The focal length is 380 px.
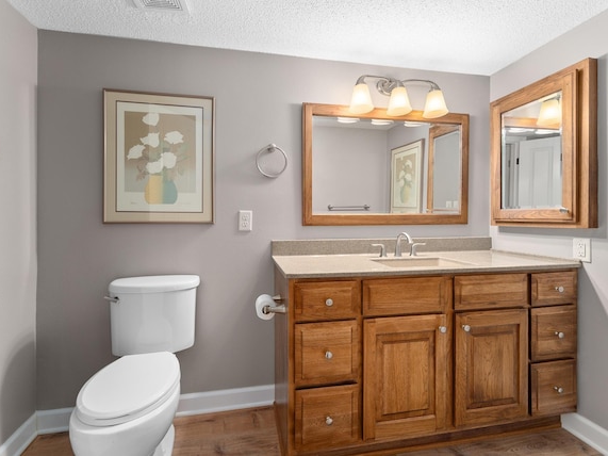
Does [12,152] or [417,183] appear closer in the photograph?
[12,152]

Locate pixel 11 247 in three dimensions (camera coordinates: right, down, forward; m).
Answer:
(-1.34, 0.09, 1.78)

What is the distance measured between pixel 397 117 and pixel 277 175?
0.84m

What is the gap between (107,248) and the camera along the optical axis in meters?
2.07

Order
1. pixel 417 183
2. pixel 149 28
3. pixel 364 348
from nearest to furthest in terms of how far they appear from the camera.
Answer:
pixel 364 348 → pixel 149 28 → pixel 417 183

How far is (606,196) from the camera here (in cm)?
175

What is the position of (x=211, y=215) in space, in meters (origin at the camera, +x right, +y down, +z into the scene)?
(-0.52, -0.07, 2.15)

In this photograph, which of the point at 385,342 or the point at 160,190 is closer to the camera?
the point at 385,342

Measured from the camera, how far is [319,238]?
229 centimetres

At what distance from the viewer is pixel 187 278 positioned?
201 cm

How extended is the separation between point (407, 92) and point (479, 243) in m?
1.11

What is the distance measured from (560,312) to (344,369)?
3.85 feet

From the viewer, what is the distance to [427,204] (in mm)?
2418

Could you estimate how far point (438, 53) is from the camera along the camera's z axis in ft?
7.24

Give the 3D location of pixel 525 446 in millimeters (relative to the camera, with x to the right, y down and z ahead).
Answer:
(1087, 1073, 1807)

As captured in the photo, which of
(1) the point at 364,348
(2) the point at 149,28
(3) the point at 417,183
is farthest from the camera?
(3) the point at 417,183

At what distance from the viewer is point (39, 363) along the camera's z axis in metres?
2.01

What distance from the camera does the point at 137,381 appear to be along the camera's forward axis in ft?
4.98

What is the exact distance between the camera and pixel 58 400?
2031 mm

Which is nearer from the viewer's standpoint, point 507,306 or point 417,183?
point 507,306

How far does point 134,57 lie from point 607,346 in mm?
2833

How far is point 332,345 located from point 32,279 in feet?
5.12

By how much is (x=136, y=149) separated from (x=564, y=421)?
271 cm
